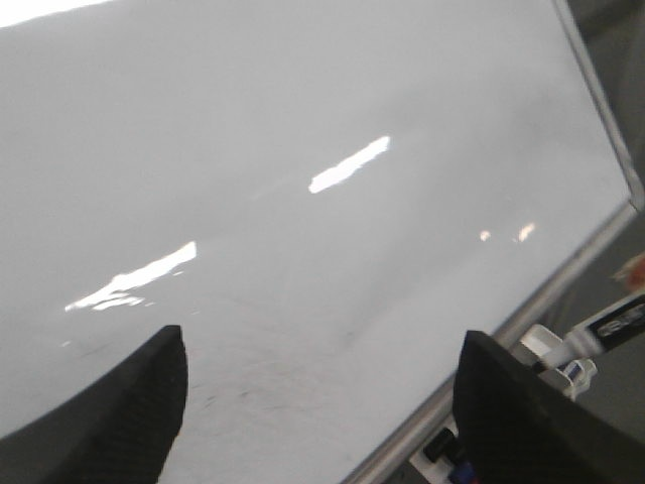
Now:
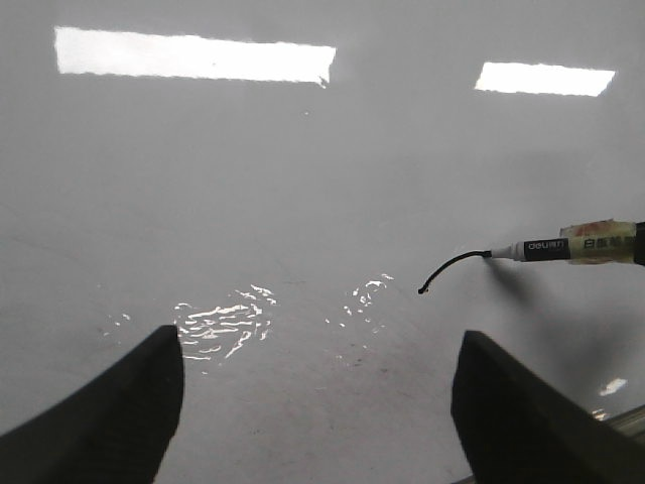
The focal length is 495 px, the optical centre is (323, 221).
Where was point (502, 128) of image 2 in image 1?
[302, 48]
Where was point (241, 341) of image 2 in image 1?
hidden
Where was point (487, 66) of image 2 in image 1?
out of view
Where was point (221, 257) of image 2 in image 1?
out of view
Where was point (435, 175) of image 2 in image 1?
[233, 137]
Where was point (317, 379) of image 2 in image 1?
hidden
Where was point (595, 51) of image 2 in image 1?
out of view
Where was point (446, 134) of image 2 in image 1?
[232, 80]
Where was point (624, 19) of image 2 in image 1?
out of view
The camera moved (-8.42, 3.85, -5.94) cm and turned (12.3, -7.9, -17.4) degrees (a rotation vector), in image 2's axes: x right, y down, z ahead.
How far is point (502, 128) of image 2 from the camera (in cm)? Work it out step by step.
Same point in image 1: (302, 48)
Lens distortion: small
Corrected for the turn = (302, 48) rotated by (-12.3, 7.9, 17.4) degrees = (404, 170)
Shift in x = 404 - 502 = -98 px
Pixels from centre = 404 - 323 = 81 px
Depth = (focal length * move right - pixels from centre * move ahead) / shift = (495 * (-8.42) - 81 * (-5.94)) / (-98) = (-4167.9 - (-481.14)) / (-98) = -3686.76 / (-98) = 37.6 cm
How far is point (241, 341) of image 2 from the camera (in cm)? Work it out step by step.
Same point in image 1: hidden, so can't triangulate
Depth by eye ~ 27.7 cm
